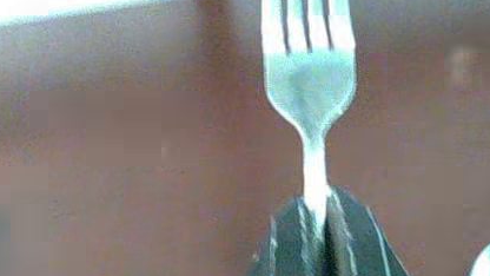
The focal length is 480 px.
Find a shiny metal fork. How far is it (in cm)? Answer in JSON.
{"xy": [310, 81], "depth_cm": 11.8}
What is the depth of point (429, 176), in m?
0.270
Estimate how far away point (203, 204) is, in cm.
27.3
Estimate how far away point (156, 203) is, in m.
0.278
